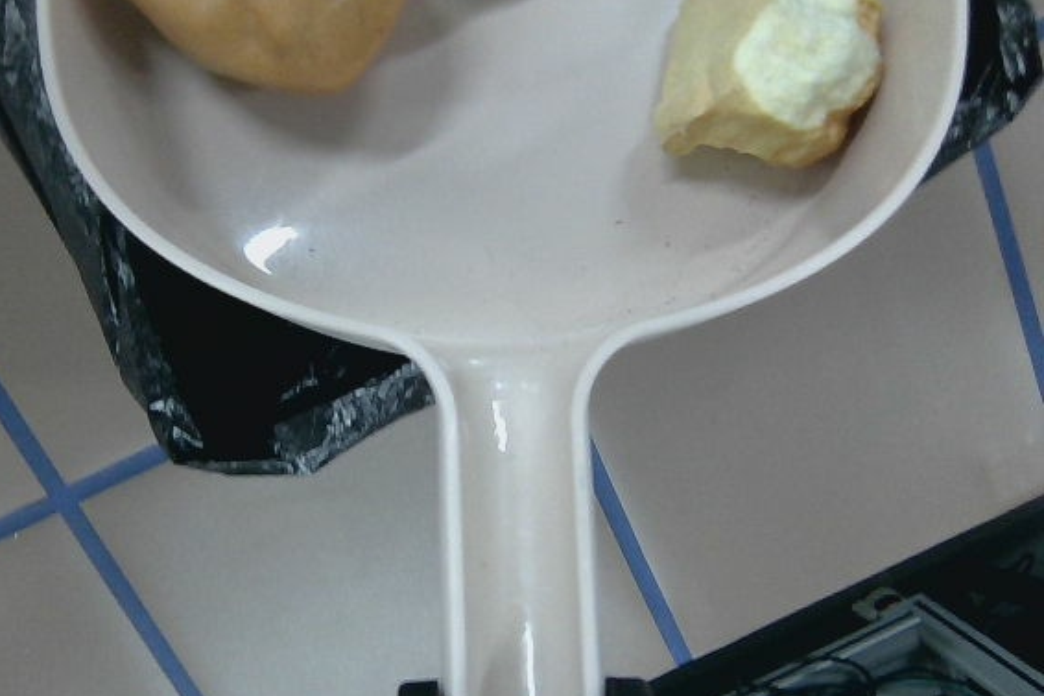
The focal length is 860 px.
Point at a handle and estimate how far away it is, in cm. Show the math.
Location: (521, 674)
Opposite edges: (447, 610), (593, 605)
Size in the image = sqrt((593 - 447)**2 + (610 - 605)**2) = 146 px
Actual size ~ 2.7 cm
Distance from the camera = focal length * actual size / size in the image = 860 * 2.7 / 146 = 15.9 cm
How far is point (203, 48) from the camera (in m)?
0.222
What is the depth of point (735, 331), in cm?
43.2
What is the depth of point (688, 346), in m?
0.432
